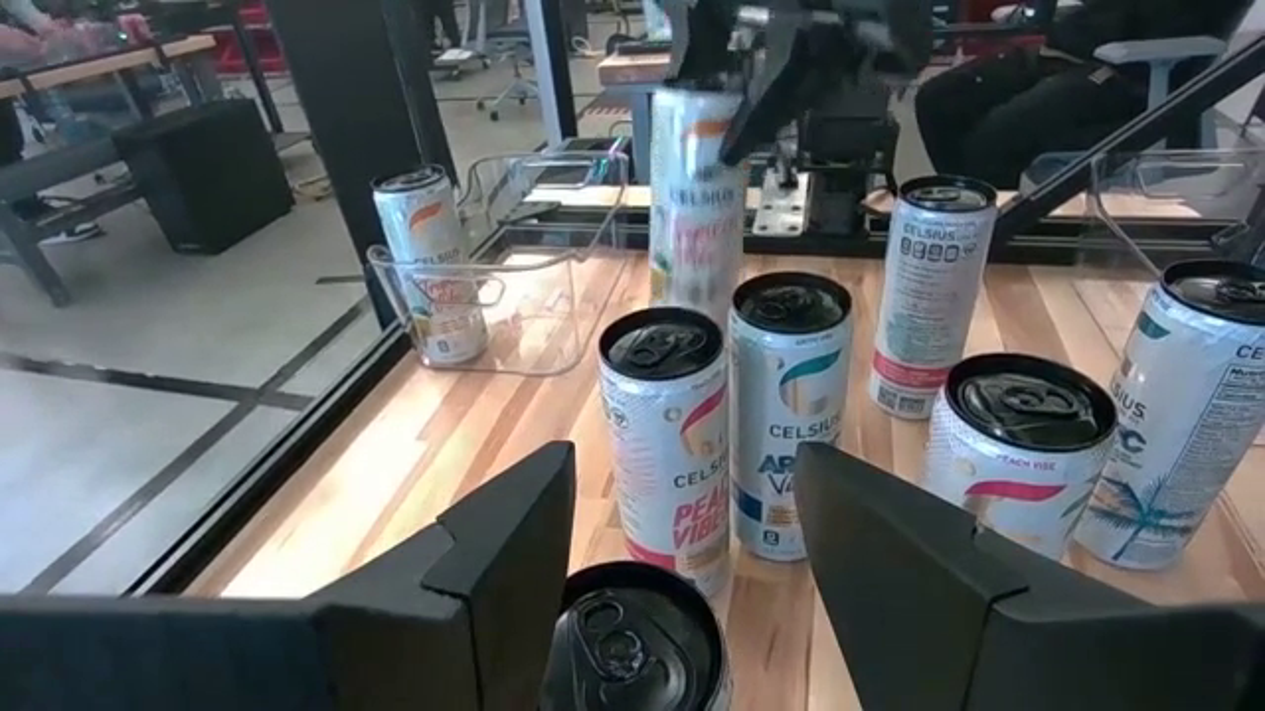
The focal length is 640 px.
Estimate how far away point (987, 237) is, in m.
0.374
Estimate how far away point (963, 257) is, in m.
0.372
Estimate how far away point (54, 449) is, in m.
1.990
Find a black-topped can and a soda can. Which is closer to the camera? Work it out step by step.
Black-topped can: pixel (1020, 411), depth ≈ 22.1 cm
Soda can: pixel (945, 206), depth ≈ 36.4 cm
Compare the depths: 22.1 < 36.4
Closer to the camera: black-topped can
